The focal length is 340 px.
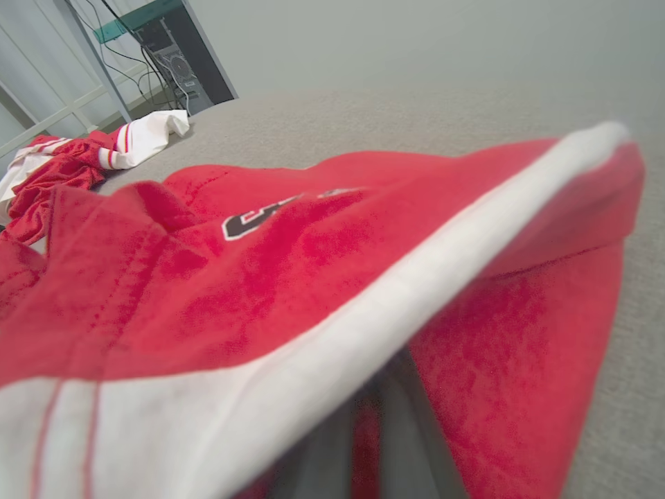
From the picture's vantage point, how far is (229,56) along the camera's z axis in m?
0.86

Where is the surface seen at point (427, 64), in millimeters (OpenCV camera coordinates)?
(161, -312, 583)

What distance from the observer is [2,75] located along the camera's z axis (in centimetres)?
167.2

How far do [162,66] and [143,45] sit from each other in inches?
3.30

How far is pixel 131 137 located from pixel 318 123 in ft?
0.92

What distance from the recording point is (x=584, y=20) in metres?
0.41

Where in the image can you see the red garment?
(266,277)

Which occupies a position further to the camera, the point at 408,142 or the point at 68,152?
the point at 68,152

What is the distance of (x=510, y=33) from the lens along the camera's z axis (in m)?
0.48

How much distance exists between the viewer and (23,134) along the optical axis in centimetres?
175.6

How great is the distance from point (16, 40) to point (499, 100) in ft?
7.55

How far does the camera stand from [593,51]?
1.397 feet

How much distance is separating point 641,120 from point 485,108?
85 mm

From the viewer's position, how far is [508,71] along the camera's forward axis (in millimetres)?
506

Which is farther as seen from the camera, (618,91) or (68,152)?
(68,152)

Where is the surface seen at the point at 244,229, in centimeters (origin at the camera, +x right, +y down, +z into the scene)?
(-2.7, -0.6, 10.8)

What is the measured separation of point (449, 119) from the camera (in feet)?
0.71

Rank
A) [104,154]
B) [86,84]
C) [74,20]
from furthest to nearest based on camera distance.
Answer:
[86,84], [74,20], [104,154]
